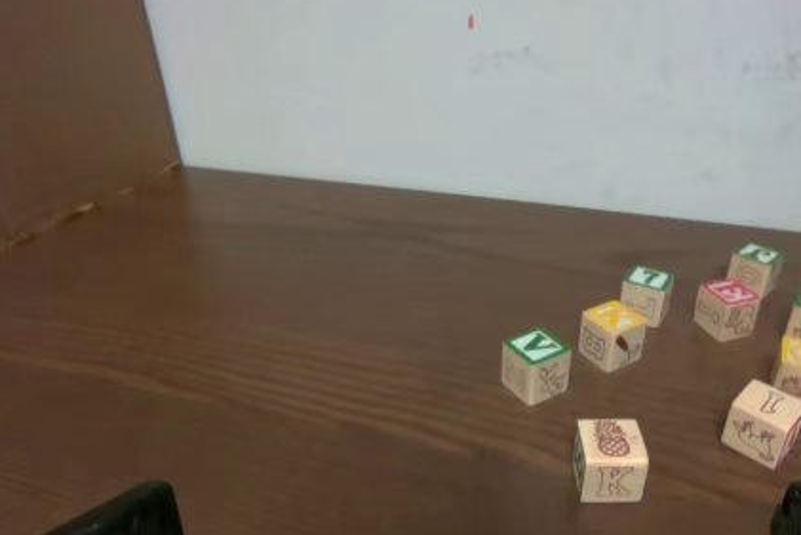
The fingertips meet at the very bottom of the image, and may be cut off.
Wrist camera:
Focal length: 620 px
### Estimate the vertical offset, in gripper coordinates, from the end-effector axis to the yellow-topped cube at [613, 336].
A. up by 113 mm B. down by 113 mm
B

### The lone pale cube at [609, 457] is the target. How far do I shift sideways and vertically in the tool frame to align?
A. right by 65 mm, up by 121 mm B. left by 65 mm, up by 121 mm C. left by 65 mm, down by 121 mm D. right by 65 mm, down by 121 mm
D

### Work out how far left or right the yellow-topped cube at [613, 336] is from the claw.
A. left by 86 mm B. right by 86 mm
B

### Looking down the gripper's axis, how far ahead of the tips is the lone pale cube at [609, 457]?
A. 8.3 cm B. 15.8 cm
B

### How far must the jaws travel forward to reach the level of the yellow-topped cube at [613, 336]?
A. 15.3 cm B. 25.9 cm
B

